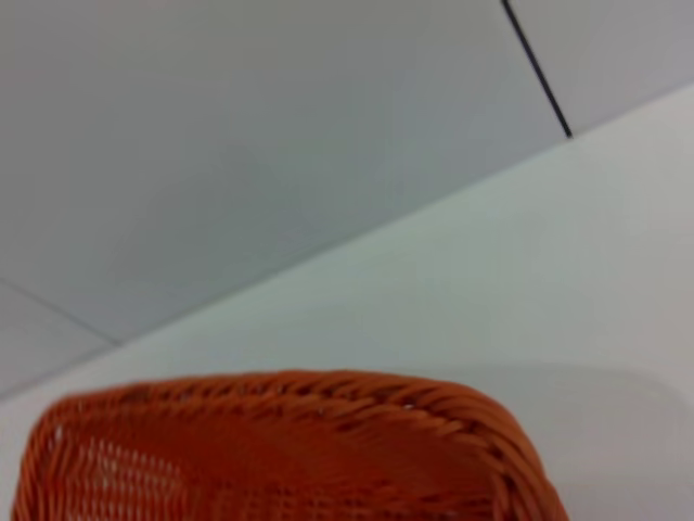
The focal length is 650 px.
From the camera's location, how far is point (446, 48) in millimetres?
338

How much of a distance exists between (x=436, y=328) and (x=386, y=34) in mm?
166

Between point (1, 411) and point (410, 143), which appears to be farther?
point (1, 411)

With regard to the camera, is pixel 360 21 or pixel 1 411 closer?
pixel 360 21

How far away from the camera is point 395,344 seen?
39.7 cm

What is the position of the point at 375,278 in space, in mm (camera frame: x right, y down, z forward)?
(14, 11, 433)

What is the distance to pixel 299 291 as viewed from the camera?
46.8cm

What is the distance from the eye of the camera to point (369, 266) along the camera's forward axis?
442mm

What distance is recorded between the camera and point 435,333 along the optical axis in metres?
0.385

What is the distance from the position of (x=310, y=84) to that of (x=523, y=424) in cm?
20.6

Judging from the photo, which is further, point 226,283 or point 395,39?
point 226,283

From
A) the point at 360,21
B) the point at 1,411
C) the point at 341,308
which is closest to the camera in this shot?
the point at 360,21

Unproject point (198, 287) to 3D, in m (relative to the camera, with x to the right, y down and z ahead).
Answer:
(-0.117, 0.019, 0.493)

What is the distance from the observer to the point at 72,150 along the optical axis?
0.370 meters

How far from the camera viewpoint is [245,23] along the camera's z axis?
0.313 m

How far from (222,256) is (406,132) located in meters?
0.164

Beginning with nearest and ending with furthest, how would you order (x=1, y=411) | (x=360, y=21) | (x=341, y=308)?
(x=360, y=21), (x=341, y=308), (x=1, y=411)

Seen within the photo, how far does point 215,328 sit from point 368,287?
5.40 inches

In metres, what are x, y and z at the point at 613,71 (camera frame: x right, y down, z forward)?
(0.141, -0.104, 0.362)

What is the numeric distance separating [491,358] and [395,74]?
0.527ft

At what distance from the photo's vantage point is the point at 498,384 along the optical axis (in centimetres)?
34.6

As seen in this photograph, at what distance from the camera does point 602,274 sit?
1.134ft
